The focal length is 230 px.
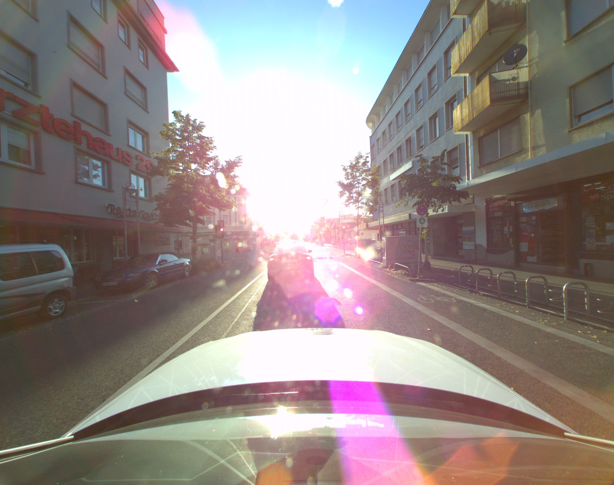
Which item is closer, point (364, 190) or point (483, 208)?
point (483, 208)

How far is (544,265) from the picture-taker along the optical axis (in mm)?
9021

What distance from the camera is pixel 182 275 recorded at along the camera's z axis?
11.1 meters

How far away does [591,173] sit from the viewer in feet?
24.4

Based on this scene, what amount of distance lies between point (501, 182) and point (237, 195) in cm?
4246

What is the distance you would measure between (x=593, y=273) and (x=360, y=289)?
7715 mm

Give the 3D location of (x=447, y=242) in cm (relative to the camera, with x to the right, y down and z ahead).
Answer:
(973, 12, 1637)

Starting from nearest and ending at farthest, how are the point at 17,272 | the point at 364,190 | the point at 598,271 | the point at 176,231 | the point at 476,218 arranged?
the point at 17,272, the point at 598,271, the point at 476,218, the point at 176,231, the point at 364,190

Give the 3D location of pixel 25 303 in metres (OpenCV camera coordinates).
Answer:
(-5.90, 1.28, 4.75)

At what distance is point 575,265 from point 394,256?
21.0 feet

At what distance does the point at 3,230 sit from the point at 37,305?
6.00m

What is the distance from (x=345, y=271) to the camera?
37.4 feet

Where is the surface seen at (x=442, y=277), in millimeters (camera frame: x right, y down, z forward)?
(5051, 1384, 8860)

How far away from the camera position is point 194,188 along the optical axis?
525 inches

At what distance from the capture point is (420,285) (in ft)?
24.7

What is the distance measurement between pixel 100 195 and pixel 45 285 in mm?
9095

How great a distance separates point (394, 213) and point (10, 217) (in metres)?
23.2

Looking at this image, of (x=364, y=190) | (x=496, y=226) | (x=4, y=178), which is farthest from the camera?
(x=364, y=190)

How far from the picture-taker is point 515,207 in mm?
12482

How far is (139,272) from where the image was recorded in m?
8.25

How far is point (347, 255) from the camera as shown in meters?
22.3

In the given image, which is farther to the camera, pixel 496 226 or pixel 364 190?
pixel 364 190
